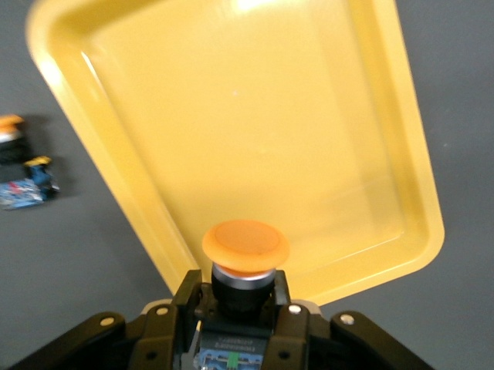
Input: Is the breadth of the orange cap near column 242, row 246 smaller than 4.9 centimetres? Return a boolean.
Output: true
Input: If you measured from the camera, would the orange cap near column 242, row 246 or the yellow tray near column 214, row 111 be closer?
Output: orange cap
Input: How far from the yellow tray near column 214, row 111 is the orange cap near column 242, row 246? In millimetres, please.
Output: 163
